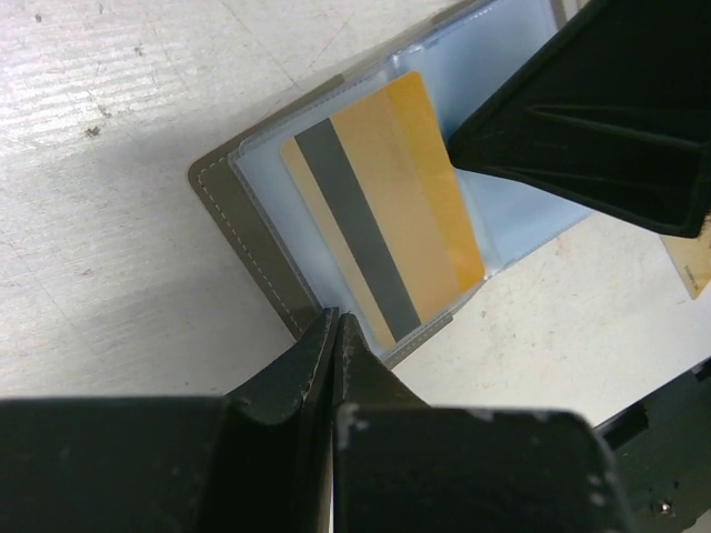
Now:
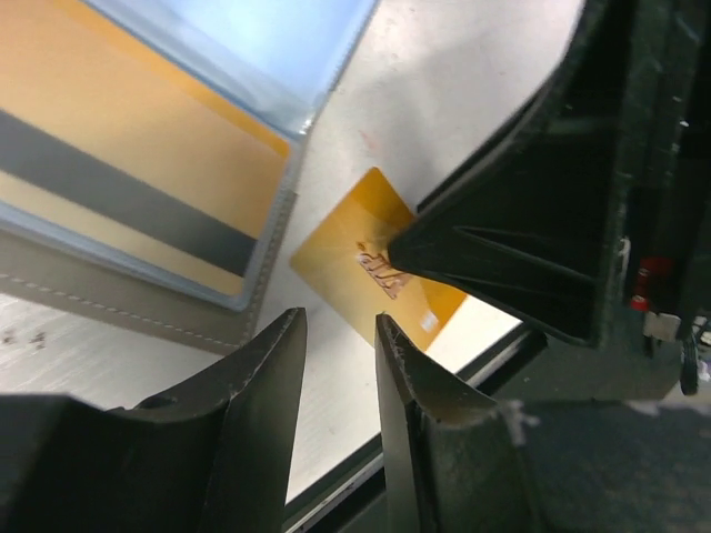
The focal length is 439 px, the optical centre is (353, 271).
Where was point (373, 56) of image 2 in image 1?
hidden
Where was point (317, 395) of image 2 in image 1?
hidden
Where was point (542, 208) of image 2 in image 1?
moved
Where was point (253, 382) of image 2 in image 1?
on the gripper
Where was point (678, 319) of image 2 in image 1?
out of view
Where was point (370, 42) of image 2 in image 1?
hidden
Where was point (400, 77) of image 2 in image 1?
hidden
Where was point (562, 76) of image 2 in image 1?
moved
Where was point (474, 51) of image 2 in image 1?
hidden
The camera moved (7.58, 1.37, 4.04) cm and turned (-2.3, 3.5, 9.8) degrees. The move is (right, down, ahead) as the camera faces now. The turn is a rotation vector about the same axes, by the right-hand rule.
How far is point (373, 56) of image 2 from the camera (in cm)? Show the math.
Match in image 1: hidden, so can't triangulate
Depth by eye ≈ 16.6 cm
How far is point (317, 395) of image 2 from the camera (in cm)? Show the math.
Match in image 1: hidden, so can't triangulate
Depth by eye ≈ 18.4 cm
